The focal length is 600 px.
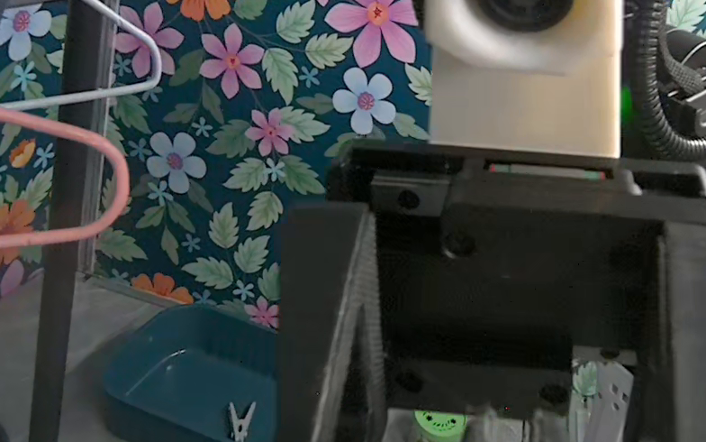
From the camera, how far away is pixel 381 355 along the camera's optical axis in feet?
0.481

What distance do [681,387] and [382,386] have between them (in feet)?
0.219

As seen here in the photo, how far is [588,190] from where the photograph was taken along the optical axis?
0.138 m

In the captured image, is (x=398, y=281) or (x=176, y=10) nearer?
(x=398, y=281)

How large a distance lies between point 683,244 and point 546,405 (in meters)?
0.049

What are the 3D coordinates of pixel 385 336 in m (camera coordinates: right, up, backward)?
(0.010, -0.026, -0.157)

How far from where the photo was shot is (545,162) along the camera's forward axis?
155 mm

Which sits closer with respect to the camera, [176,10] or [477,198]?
[477,198]

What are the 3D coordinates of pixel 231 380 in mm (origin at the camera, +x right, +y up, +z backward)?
(-138, -181, -895)

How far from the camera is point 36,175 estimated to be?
0.980 m

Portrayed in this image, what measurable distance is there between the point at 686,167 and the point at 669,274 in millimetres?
48

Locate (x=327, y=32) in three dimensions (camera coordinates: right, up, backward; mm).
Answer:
(-33, 242, -839)

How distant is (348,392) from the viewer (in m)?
0.129

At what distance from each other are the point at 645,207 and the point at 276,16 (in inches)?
31.00

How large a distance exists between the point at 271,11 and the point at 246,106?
14.0cm

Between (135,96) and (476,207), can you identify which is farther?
(135,96)

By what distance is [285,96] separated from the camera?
90.1 cm

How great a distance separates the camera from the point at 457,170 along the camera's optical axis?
0.157 meters

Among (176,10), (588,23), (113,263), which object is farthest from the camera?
(113,263)

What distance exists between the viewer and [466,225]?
140mm

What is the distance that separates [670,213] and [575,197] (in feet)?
0.073

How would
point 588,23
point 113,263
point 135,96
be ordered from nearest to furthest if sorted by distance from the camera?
point 588,23
point 135,96
point 113,263

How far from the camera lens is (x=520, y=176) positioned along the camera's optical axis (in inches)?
5.75
